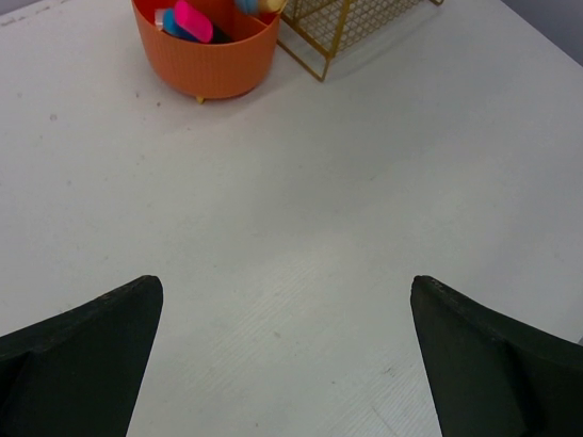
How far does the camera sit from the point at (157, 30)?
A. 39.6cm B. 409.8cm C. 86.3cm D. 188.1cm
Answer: A
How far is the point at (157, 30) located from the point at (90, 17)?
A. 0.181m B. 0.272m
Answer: A
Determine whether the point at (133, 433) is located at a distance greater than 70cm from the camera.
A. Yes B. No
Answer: B
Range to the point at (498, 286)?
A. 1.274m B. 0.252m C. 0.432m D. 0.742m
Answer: C
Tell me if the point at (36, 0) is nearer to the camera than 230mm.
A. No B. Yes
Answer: A
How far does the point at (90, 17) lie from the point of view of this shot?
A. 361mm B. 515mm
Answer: B
